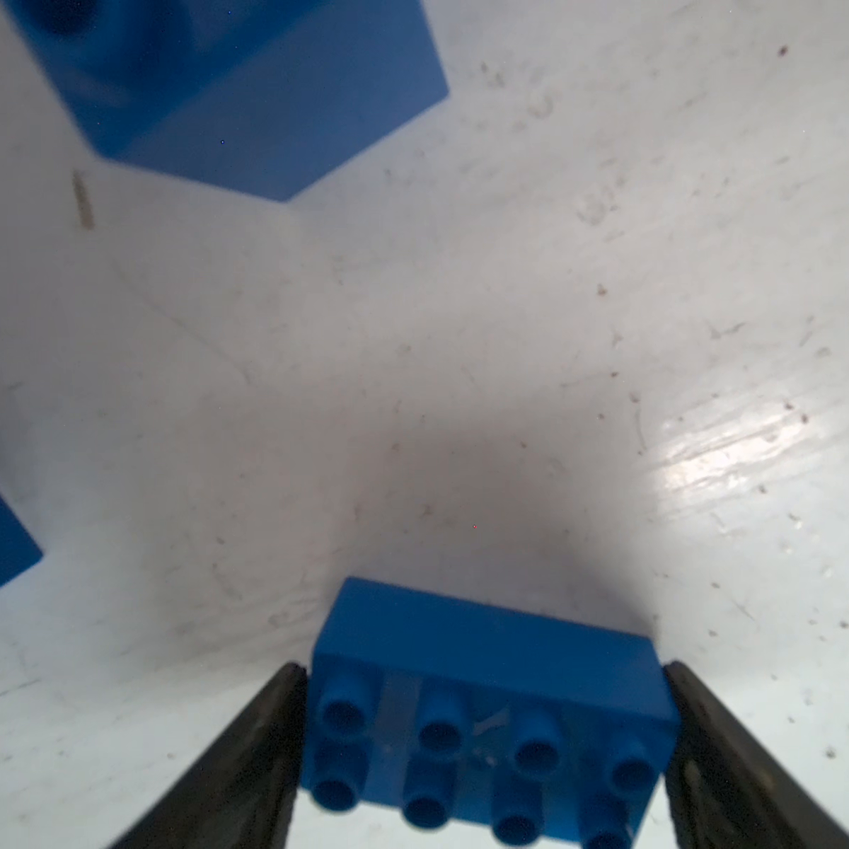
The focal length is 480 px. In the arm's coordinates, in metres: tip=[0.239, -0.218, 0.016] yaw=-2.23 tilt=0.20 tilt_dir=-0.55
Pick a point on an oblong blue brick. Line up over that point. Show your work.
Oblong blue brick: pixel (488, 709)
Where the gripper would land: (479, 684)
Error right in the picture ≈ 0.002 m
Error up in the picture ≈ 0.008 m (measured in the arm's xy plane; from this camera angle, the point appears below the landing spot)
Picture right, in the arm's axes = (cos(yaw), sin(yaw)) = (cos(-2.23), sin(-2.23)) = (-0.612, -0.790)
Picture up, in the arm's axes = (-sin(yaw), cos(yaw)) = (0.790, -0.612)
Move = error right × picture right + error up × picture up = 0.002 × (-0.612, -0.790) + 0.008 × (0.790, -0.612) = (0.005, -0.006) m
New position = tip + move = (0.239, -0.218) + (0.005, -0.006) = (0.244, -0.224) m
Distance to move = √(0.005² + (-0.006)²) = 0.008 m
Lined up to begin with (within 0.02 m)? 0.008 < 0.02, so yes
